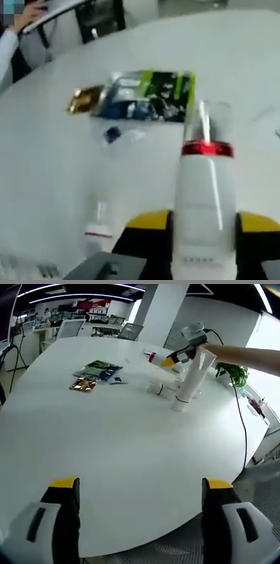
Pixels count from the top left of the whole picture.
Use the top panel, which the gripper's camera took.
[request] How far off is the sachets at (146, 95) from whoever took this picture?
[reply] About 29.2cm from the camera.
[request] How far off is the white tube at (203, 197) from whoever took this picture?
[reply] About 9.6cm from the camera.
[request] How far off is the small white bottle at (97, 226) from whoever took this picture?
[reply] About 17.3cm from the camera.
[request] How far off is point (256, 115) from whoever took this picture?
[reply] About 23.3cm from the camera.
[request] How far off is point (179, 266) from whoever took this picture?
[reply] About 8.9cm from the camera.
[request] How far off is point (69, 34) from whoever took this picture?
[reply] About 126.6cm from the camera.
